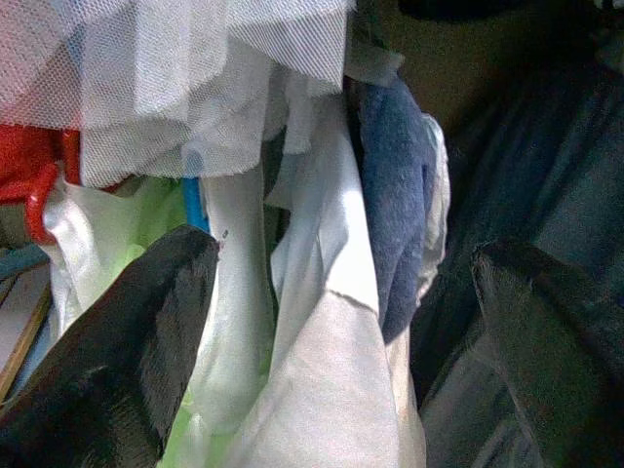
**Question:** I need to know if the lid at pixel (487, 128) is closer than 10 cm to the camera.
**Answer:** I can't tell, because I don't see any lid.

**Question:** The blue cloth at pixel (395, 195) closer than 7.9 cm to the lens?
**Answer:** no

